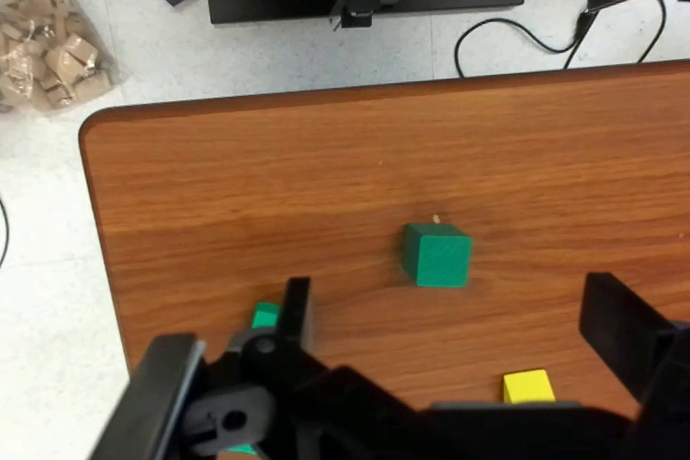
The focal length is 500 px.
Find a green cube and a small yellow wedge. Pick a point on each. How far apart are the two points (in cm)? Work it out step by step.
Green cube: at (444, 260), depth ≈ 27.4 cm
Small yellow wedge: at (528, 387), depth ≈ 33.2 cm
Gap in the image plane ≈ 10.9 cm
Depth gap = 33.2 − 27.4 = 5.8 cm
Distance = √(gap in the image plane² + depth gap²) = √(10.9² + 5.8²) = 12.3 cm
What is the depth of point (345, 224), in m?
0.292
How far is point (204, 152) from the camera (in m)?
0.270
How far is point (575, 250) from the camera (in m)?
0.319
